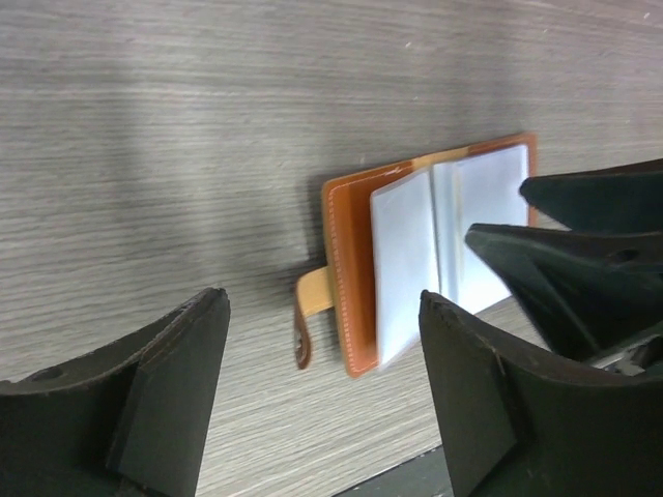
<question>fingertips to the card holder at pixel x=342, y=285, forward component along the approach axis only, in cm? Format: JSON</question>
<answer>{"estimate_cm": 3.2}</answer>
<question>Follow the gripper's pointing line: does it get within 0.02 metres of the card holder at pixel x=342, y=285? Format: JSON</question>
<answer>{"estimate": false}</answer>
